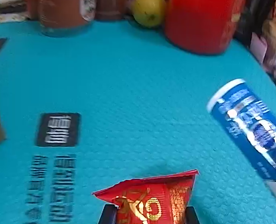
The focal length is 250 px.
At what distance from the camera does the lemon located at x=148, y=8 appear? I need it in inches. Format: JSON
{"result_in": 13.3}
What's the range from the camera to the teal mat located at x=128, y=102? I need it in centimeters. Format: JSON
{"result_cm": 24.0}
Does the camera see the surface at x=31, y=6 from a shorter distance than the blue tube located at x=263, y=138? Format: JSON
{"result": false}
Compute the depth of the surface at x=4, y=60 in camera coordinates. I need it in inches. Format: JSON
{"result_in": 10.8}
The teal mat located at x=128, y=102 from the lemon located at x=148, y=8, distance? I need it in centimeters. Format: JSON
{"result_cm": 17.3}
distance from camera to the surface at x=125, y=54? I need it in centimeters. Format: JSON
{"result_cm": 30.2}
